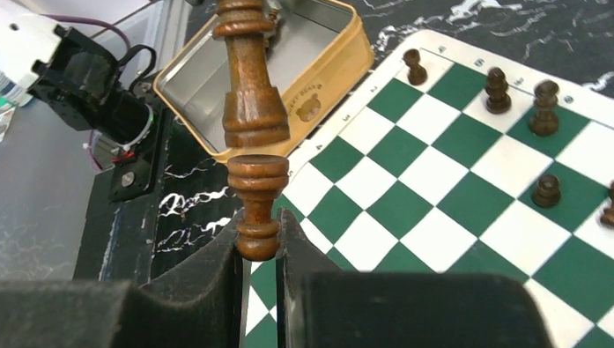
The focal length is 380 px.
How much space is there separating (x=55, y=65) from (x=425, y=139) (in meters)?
0.362

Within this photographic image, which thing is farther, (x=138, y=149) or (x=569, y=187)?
(x=138, y=149)

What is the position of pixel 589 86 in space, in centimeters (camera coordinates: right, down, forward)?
(19.9, -6.2, 27.9)

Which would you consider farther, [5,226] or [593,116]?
[5,226]

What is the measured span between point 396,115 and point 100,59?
0.314 m

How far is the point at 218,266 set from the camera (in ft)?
0.280

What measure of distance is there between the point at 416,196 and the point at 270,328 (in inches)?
5.97

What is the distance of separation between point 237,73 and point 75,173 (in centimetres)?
53.7

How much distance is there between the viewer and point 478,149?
0.291 m

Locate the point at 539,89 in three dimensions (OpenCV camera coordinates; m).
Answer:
(0.144, -0.053, 0.244)

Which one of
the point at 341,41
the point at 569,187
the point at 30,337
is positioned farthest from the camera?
the point at 341,41

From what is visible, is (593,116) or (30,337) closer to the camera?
(30,337)

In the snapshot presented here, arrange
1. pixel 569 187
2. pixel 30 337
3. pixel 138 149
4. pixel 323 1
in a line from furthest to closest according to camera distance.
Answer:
pixel 138 149 > pixel 323 1 > pixel 569 187 > pixel 30 337

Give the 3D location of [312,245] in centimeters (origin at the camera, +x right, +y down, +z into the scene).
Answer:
(0.1, 1.9, 10.3)

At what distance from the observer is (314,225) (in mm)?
320

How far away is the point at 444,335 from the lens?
32 mm

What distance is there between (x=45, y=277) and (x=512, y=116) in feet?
1.738

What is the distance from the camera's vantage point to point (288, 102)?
333 mm

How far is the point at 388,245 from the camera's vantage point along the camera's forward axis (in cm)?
28.7

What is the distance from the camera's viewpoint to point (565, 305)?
228mm

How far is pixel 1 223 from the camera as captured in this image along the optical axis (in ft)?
1.836

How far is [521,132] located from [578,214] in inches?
2.67

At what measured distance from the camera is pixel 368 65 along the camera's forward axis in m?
0.369
